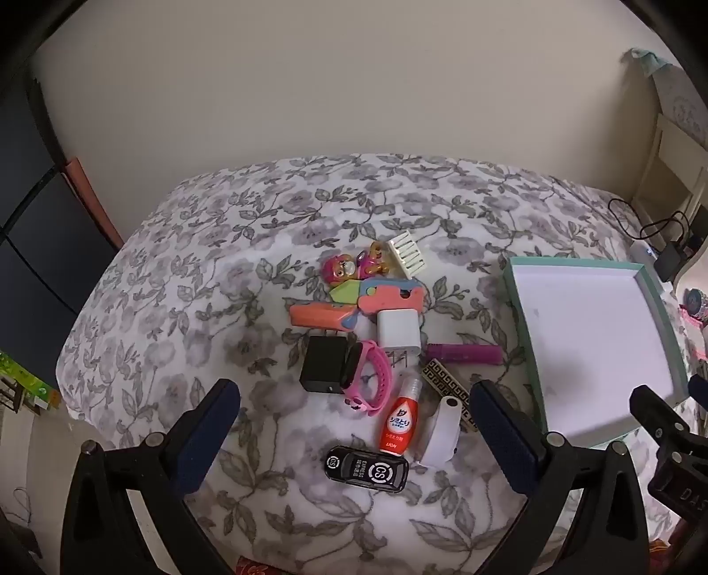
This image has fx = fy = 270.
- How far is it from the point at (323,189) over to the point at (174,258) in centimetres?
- 31.9 centimetres.
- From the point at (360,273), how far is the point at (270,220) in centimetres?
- 23.0 centimetres.
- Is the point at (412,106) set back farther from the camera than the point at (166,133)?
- Nope.
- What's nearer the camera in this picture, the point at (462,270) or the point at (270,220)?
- The point at (462,270).
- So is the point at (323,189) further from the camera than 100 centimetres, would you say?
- Nope.
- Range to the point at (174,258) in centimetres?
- 43.8 centimetres.
